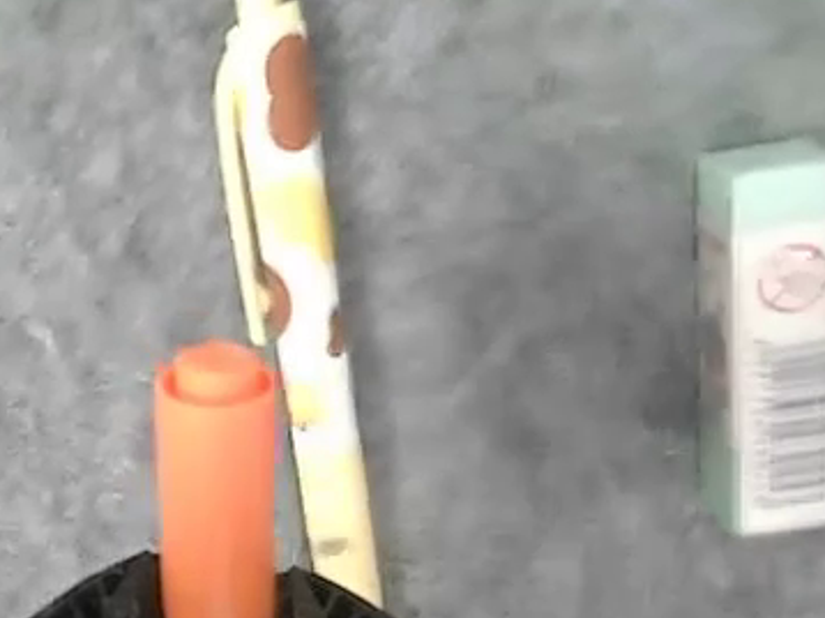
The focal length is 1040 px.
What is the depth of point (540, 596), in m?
0.194
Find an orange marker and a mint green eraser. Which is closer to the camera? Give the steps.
Orange marker: at (213, 473), depth ≈ 11.1 cm
Mint green eraser: at (773, 333), depth ≈ 15.6 cm
Comparison: 11.1 < 15.6
Closer to the camera: orange marker
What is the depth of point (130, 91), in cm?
15.5
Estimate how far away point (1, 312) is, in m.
0.169
